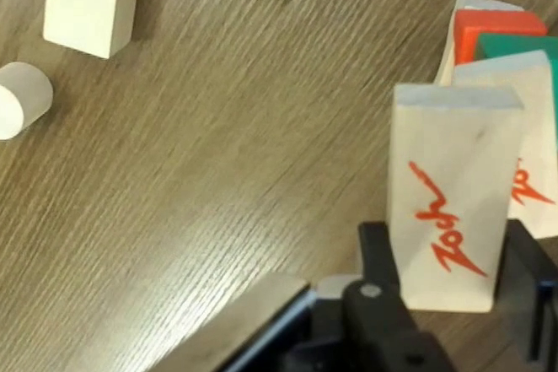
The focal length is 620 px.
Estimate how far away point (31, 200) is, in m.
0.34
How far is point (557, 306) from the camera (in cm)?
12.6
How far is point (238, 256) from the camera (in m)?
0.35
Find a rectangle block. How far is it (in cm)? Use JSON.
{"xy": [457, 165], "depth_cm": 15.1}
